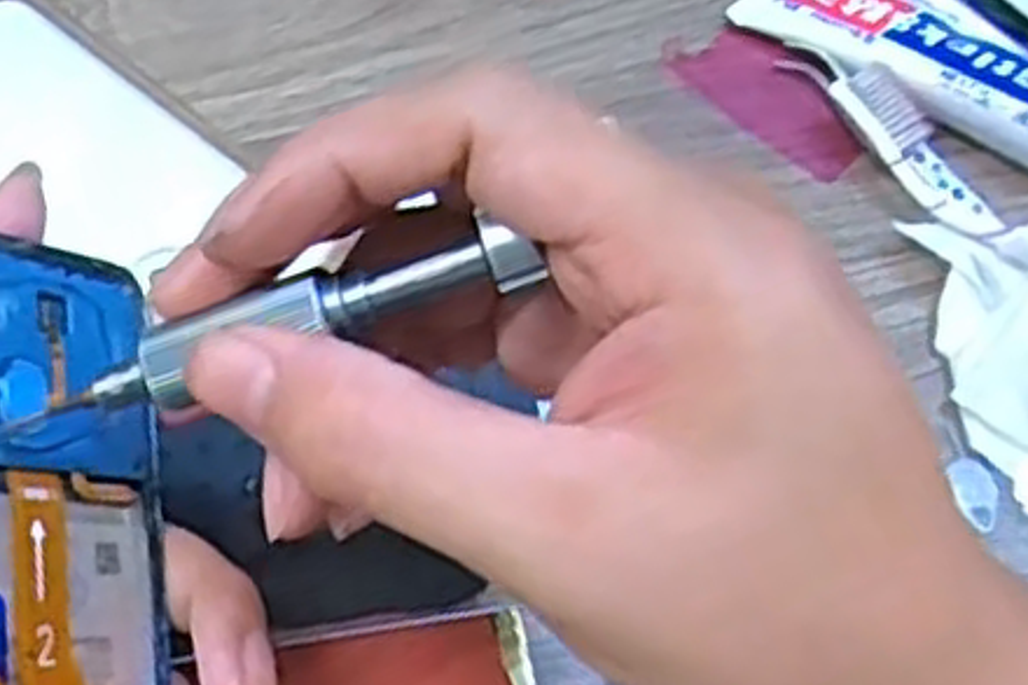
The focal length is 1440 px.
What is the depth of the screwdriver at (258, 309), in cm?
24.3
